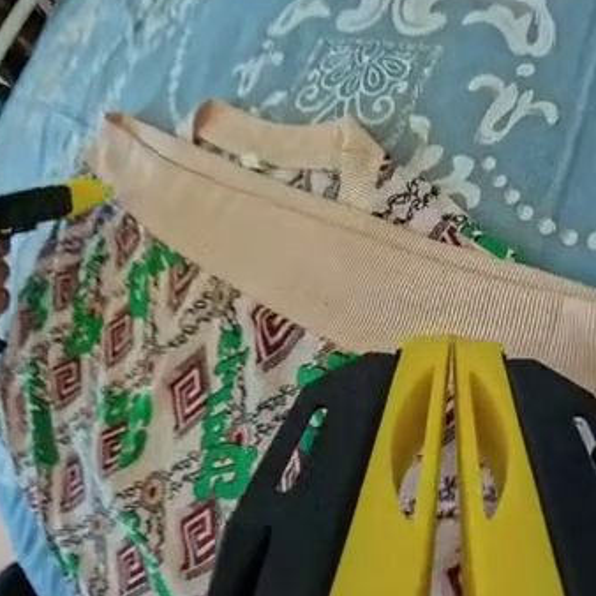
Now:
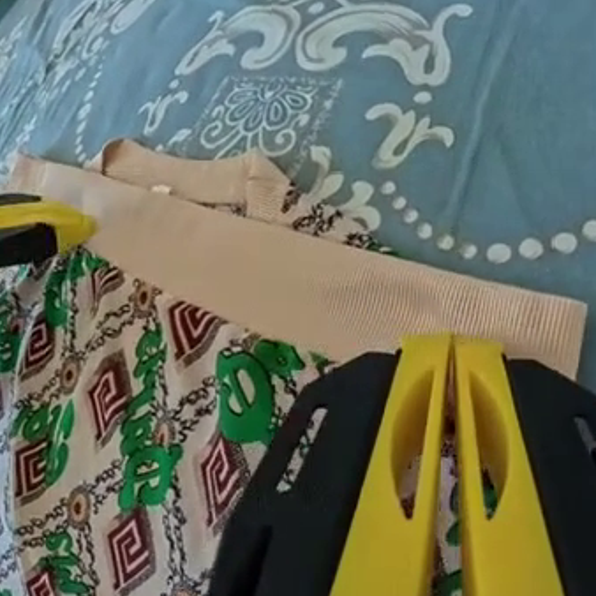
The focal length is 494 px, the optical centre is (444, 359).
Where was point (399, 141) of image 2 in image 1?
[500, 115]
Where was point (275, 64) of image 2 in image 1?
[372, 27]
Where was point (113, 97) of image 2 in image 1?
[205, 57]
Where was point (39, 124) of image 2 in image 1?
[130, 81]
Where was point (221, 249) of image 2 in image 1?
[317, 219]
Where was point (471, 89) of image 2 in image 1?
[577, 62]
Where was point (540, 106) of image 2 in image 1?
out of view
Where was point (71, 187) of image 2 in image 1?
[165, 147]
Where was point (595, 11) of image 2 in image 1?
out of view
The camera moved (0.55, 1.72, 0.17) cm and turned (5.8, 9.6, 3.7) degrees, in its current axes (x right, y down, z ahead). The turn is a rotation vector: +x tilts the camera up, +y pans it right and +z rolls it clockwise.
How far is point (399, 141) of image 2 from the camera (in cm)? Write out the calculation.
Match in image 1: (500, 115)
Lens distortion: too large to triangulate
Depth ≈ 29.5 cm
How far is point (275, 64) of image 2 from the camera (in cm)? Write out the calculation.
Match in image 1: (372, 27)
Lens distortion: too large to triangulate
Depth ≈ 34.8 cm
